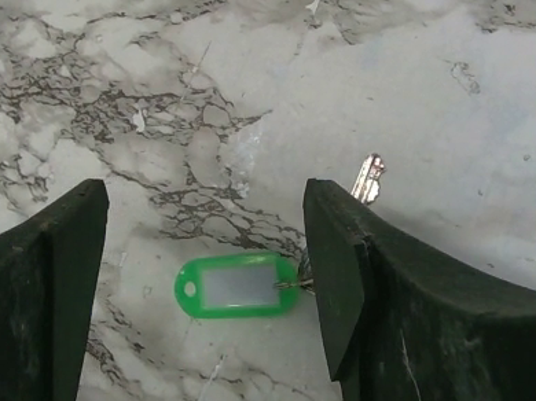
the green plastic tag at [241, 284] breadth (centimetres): 2.2
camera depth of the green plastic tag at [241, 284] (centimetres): 19.9
